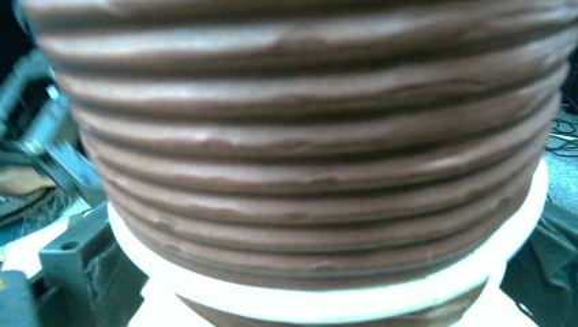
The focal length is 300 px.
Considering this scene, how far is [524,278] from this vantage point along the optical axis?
7.1 cm

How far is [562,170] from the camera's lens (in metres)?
1.331

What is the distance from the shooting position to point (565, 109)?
1.714 metres

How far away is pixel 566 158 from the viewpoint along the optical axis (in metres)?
1.391

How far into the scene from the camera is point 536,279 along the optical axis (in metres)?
0.069
